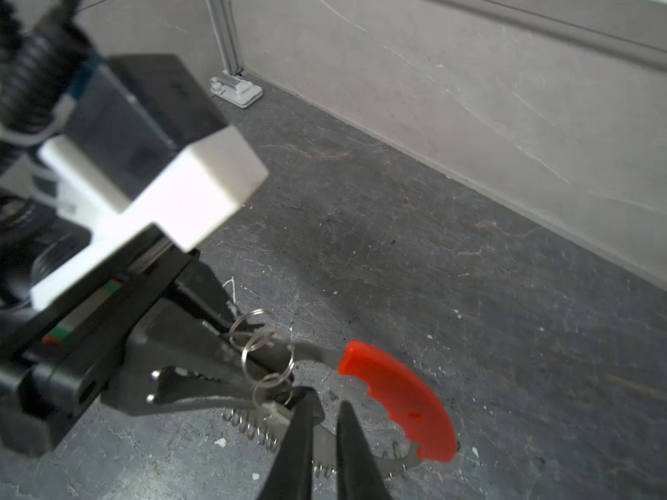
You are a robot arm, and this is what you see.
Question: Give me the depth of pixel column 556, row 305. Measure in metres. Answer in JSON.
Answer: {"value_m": 0.403}

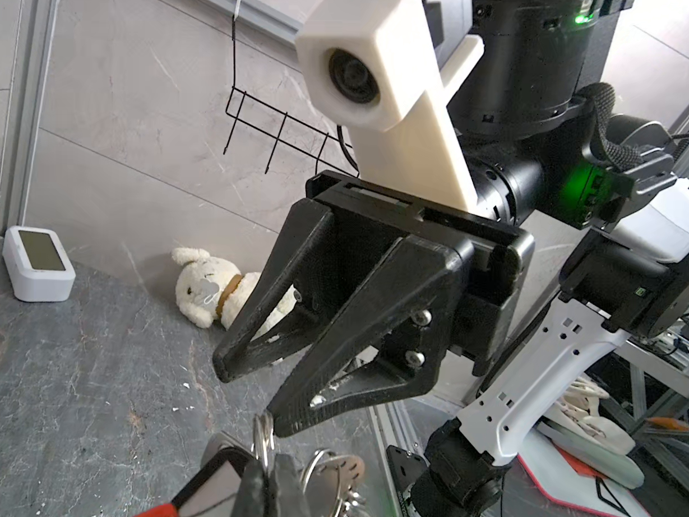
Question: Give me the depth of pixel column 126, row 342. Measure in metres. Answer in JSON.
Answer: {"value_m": 0.519}

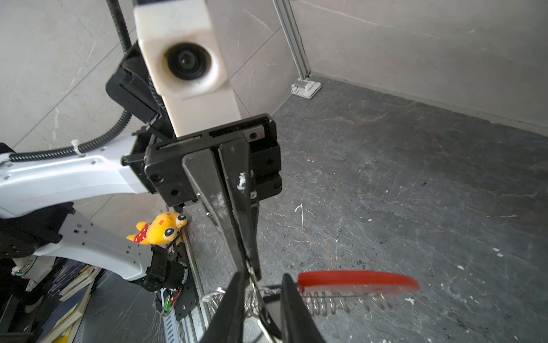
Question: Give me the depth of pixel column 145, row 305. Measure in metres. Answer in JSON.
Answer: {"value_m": 0.566}

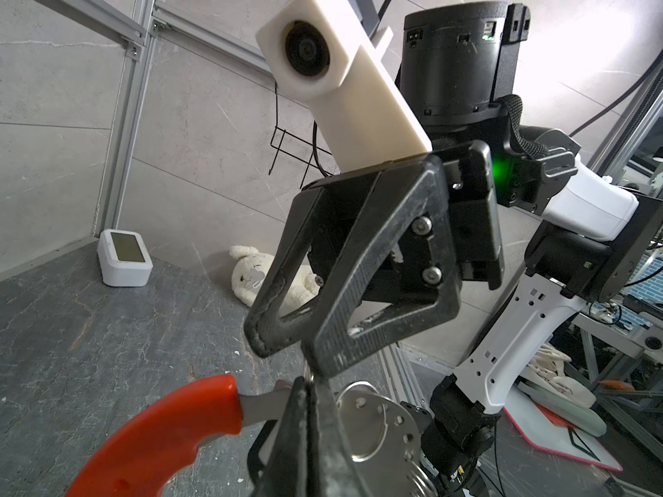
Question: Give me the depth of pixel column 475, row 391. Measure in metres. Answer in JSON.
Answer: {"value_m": 0.426}

